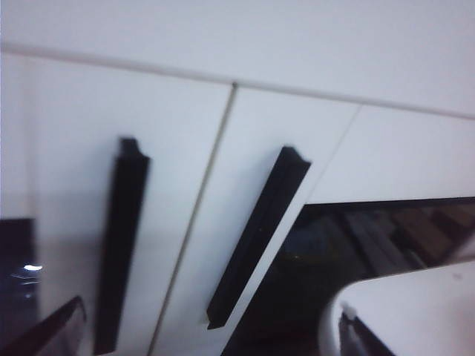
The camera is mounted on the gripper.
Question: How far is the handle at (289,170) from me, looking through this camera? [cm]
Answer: 16.2cm

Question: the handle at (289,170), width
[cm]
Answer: 1.5cm

